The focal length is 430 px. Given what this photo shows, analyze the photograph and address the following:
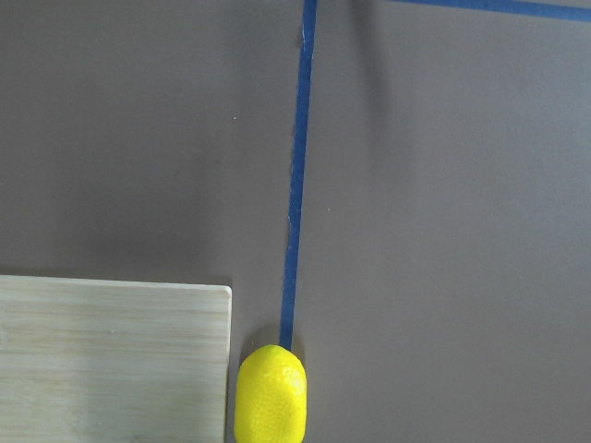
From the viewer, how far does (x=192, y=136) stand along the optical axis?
0.328 metres

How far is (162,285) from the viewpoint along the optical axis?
321 mm

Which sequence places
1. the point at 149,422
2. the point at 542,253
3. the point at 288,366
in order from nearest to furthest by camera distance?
the point at 288,366, the point at 149,422, the point at 542,253

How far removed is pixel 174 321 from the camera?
320mm

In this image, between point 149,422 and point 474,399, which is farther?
point 474,399

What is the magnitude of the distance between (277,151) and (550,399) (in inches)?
11.92

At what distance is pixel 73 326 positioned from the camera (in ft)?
1.035

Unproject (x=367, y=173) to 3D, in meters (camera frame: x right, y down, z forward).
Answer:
(0.056, -0.037, 0.336)

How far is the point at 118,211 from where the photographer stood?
328 millimetres

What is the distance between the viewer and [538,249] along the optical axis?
13.63 inches

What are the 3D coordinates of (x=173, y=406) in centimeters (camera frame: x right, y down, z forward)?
(-9.3, 14.1, 32.3)

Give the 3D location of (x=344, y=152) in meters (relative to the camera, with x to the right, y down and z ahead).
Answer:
(0.038, -0.053, 0.334)

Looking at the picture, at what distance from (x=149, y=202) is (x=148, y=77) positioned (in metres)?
0.095

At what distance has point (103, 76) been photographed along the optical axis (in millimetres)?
322

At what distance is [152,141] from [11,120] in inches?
4.18

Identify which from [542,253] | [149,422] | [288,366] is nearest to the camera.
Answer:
[288,366]

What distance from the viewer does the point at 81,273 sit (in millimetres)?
328

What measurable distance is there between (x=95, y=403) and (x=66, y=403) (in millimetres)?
21

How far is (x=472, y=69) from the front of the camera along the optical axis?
336mm

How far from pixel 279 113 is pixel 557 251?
25.1cm

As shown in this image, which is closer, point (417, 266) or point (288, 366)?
point (288, 366)

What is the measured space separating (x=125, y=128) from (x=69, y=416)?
22.0 centimetres

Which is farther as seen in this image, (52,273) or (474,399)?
(474,399)
